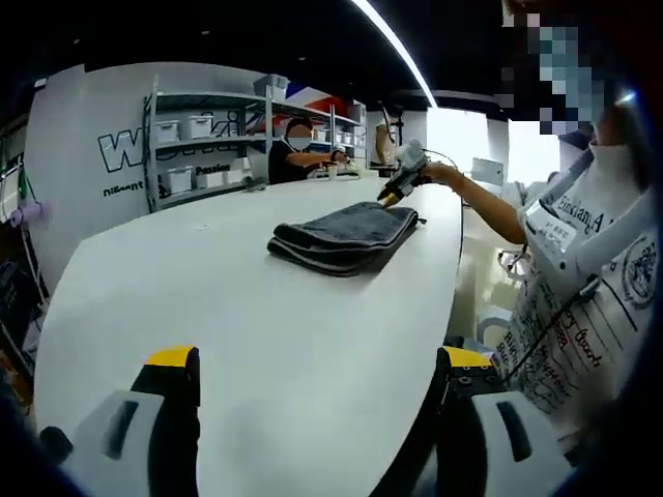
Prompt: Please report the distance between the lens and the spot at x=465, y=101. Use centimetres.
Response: ~381.0 centimetres

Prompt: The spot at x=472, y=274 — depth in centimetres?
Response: ~189.5 centimetres

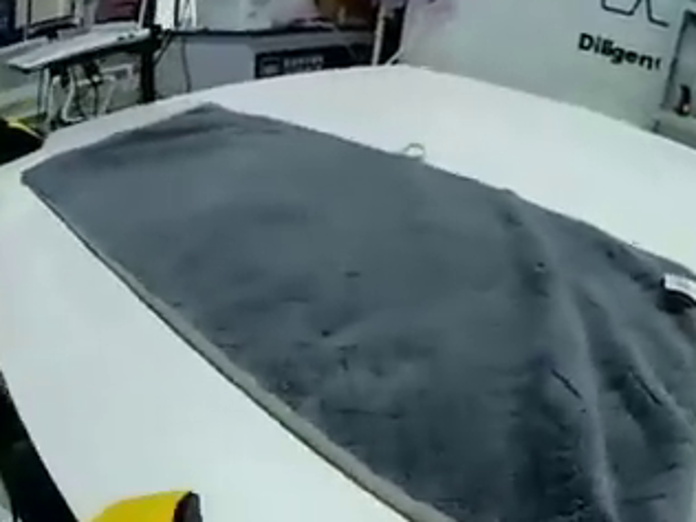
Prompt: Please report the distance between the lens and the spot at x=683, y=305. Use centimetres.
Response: ~27.7 centimetres

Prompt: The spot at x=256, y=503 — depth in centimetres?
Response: ~17.7 centimetres

